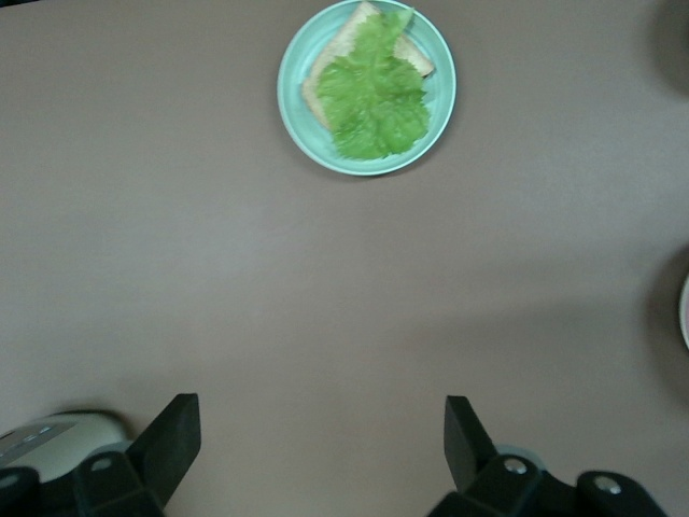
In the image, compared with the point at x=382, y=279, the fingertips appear lower.
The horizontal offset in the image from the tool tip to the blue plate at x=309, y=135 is 3.5 cm left.
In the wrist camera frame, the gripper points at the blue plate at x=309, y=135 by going up.
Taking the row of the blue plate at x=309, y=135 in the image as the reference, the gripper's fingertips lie below it.
